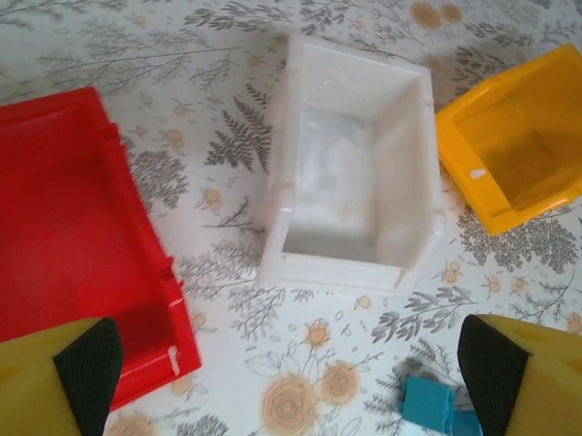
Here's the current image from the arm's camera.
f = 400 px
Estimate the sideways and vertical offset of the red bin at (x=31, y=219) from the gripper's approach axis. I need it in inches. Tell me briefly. Move 6.9 inches to the left and 2.7 inches down.
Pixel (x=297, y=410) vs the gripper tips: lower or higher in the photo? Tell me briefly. In the photo, pixel (x=297, y=410) appears lower than the gripper tips.
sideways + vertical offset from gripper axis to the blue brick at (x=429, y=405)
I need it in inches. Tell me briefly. Shift 4.1 inches to the right and 7.7 inches down.
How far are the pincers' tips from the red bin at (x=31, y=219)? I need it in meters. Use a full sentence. The red bin at (x=31, y=219) is located 0.253 meters from the end effector's fingertips.
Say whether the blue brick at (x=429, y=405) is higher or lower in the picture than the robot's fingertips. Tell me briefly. In the picture, the blue brick at (x=429, y=405) appears lower than the robot's fingertips.
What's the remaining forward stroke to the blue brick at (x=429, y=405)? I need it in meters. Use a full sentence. The along-axis distance from the fingertips to the blue brick at (x=429, y=405) works out to 0.122 meters.
